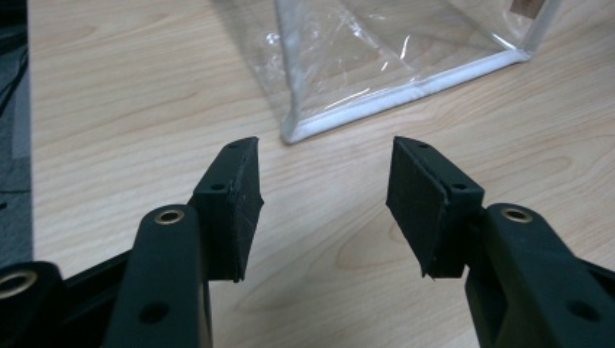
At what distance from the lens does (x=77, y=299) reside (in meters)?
0.06

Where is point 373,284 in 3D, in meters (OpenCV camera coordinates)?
(0.028, 0.047, 0.134)

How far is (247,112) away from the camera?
186 mm

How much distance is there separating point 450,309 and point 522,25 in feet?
0.85

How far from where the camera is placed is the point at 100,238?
13.7 cm

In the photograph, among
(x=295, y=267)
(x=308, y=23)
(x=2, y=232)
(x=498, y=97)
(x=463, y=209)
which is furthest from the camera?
(x=2, y=232)

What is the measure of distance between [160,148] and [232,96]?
54 millimetres

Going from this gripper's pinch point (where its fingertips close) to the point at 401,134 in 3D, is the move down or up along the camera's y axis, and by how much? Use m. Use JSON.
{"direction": "up", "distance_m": 0.019}

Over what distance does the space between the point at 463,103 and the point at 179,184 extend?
179mm

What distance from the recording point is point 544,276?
0.181ft

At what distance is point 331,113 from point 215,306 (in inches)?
4.65

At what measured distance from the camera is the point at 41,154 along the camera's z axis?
0.522 ft

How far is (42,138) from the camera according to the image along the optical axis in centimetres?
16.4

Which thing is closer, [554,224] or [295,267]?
[295,267]

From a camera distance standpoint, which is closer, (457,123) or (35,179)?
(35,179)

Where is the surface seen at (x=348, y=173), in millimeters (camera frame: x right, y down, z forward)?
(22, -1, 166)

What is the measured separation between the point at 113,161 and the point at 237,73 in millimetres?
91

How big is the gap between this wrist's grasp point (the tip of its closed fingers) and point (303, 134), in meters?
0.07

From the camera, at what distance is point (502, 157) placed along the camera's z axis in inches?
7.11

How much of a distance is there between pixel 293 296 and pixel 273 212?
40 mm

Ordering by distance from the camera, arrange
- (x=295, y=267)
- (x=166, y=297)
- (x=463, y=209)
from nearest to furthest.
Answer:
(x=166, y=297)
(x=463, y=209)
(x=295, y=267)

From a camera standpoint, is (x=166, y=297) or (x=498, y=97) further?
(x=498, y=97)

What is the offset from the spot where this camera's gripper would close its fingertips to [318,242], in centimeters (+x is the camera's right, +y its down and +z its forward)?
(0.0, 3.6, 3.6)

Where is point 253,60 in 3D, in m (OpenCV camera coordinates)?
(-0.037, -0.077, 0.213)

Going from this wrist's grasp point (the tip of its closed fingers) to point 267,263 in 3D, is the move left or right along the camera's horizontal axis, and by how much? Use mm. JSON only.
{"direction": "left", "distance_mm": 22}

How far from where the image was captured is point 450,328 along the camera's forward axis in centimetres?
12.7

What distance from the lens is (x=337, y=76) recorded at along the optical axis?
0.21 meters
